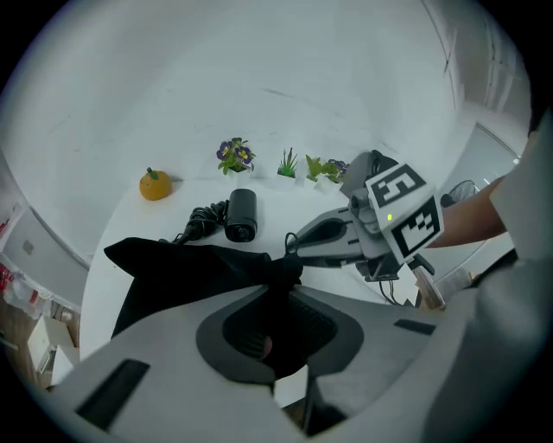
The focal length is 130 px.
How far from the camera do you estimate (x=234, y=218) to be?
0.24 metres

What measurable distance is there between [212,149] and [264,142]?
0.18 m

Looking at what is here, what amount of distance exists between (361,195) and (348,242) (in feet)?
0.20

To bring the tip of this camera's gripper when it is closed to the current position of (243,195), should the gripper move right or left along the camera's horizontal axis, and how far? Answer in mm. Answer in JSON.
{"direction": "left", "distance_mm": 83}

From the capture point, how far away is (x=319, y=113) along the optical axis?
38.4cm

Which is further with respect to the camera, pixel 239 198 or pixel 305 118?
pixel 305 118

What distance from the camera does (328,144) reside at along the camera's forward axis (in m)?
0.49

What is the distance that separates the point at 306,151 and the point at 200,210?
45.1cm

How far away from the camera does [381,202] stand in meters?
0.11

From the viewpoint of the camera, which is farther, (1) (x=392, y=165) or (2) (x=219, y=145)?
(1) (x=392, y=165)

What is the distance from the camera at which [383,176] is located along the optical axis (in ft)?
0.43

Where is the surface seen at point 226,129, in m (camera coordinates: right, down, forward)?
(-0.150, -0.283, 0.340)

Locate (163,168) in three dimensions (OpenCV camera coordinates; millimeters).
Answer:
(-372, -177, 339)

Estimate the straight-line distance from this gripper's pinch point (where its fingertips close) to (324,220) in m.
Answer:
0.12

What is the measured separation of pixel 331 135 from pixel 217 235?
565 millimetres

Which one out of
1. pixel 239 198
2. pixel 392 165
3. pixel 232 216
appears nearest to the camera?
pixel 232 216

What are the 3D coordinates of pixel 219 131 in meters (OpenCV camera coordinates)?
(-0.173, -0.276, 0.335)

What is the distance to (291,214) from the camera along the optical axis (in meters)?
0.40

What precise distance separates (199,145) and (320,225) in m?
0.42

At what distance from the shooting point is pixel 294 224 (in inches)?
14.57

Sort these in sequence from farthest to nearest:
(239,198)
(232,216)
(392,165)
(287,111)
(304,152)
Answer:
(392,165), (304,152), (287,111), (239,198), (232,216)

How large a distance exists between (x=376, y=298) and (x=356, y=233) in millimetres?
258

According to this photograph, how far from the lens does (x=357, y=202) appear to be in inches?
5.86

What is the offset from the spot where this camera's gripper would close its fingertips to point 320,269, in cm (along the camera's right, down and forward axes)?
(9.5, 5.8, 17.4)

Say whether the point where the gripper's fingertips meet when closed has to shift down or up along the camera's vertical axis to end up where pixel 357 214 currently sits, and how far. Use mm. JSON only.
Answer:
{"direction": "up", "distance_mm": 63}

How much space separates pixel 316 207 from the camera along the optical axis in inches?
18.13

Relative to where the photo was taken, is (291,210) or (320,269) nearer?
(320,269)
